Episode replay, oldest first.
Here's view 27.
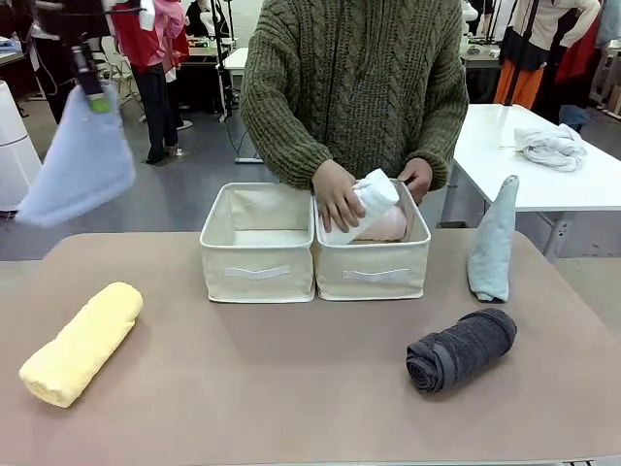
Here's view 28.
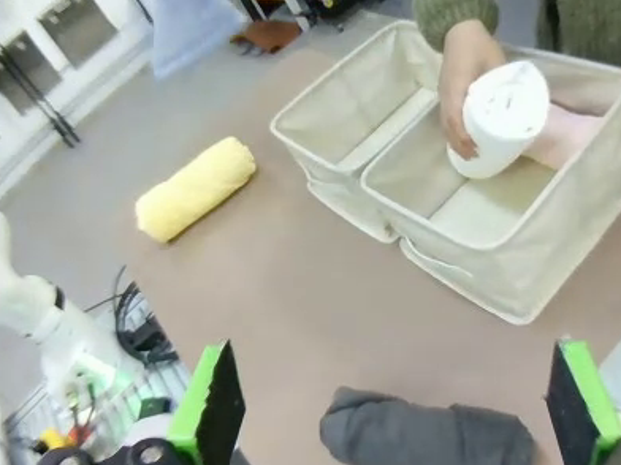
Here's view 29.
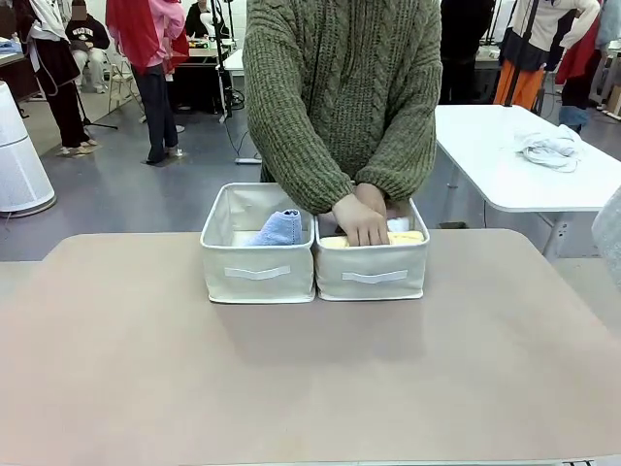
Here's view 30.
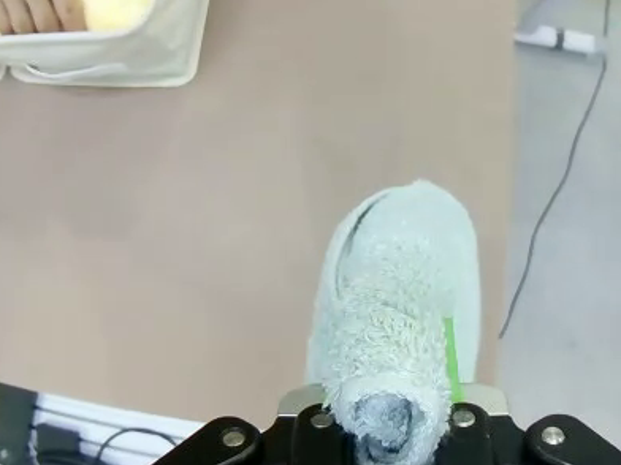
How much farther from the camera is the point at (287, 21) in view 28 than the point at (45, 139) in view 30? 3031 millimeters
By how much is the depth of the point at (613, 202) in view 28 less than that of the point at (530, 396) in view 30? 827 millimeters
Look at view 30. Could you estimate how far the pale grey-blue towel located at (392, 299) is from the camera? 132 millimeters
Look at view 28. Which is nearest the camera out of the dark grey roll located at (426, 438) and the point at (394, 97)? the dark grey roll located at (426, 438)
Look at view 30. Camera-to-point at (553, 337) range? 1427 millimeters
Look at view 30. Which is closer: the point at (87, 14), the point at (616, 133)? the point at (87, 14)
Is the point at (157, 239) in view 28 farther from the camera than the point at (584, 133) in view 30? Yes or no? no
